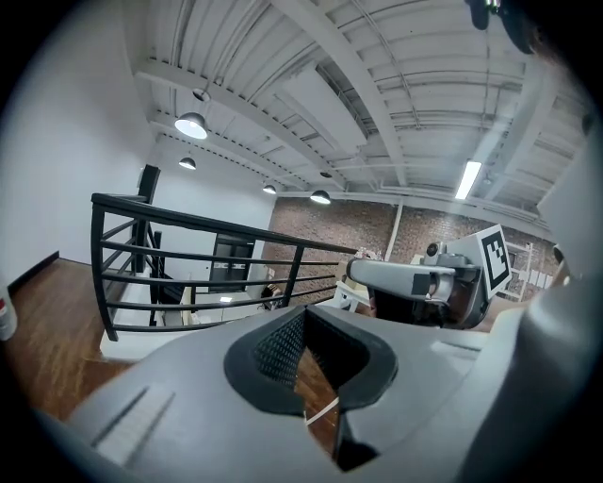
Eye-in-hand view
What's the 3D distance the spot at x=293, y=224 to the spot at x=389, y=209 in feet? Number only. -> 12.1
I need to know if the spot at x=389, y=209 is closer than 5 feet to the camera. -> No.
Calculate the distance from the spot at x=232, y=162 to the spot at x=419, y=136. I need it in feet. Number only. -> 19.5
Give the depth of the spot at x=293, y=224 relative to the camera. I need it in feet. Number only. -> 19.6
